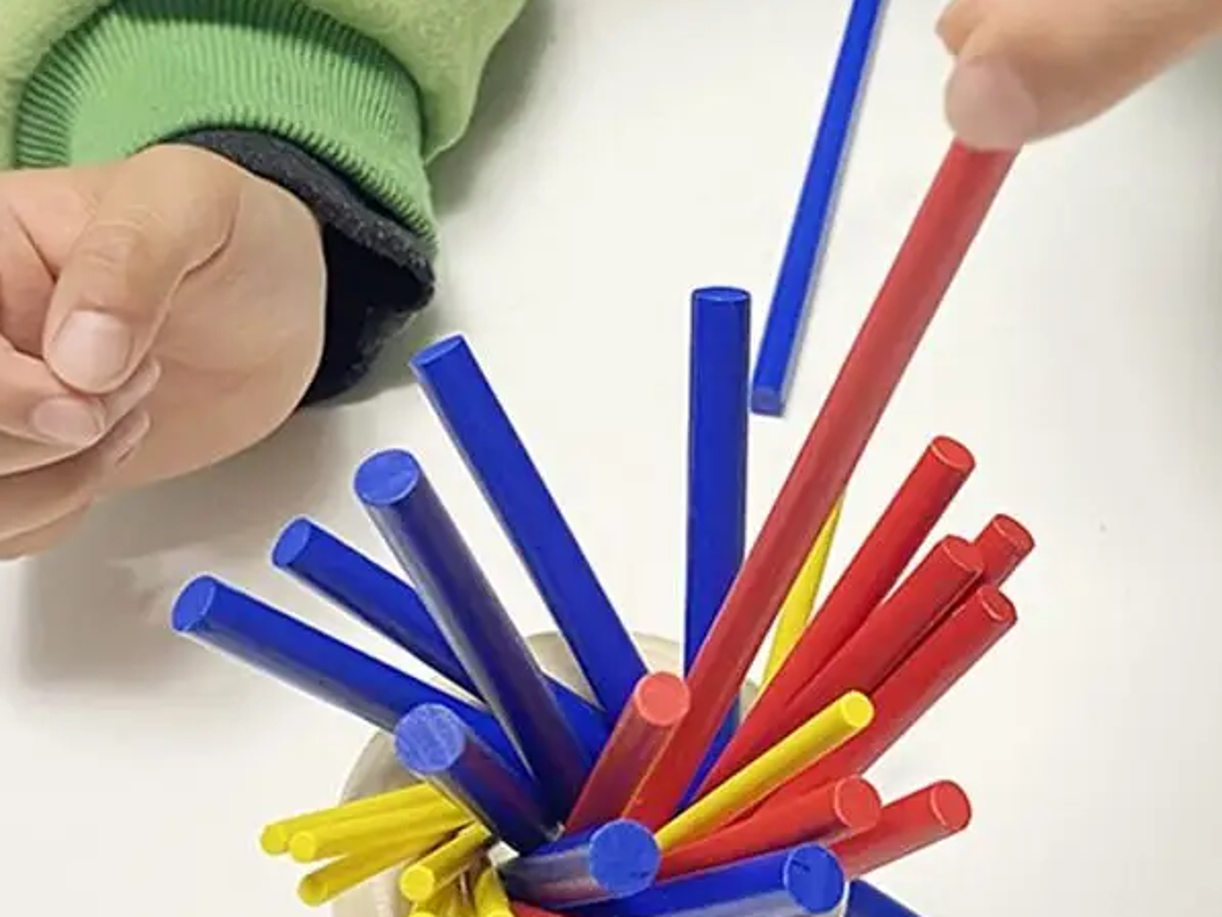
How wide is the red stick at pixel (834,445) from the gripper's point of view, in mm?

approx. 7 mm

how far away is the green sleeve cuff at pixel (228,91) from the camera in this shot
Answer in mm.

approx. 665 mm

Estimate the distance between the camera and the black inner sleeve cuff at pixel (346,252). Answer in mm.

approx. 658 mm

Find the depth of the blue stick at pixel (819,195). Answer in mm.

approx. 681 mm

